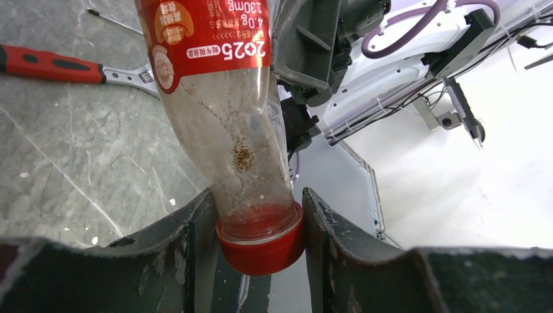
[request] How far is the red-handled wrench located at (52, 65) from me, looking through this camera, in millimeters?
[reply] Maybe 338 mm.
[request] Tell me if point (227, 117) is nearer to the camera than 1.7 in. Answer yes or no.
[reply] no
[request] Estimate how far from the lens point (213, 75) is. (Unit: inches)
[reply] Looks like 3.6 in.
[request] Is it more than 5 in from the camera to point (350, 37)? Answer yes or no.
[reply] yes
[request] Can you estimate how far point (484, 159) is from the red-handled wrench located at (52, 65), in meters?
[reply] Just about 1.299 m.
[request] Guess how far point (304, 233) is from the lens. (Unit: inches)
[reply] 4.9 in or so.
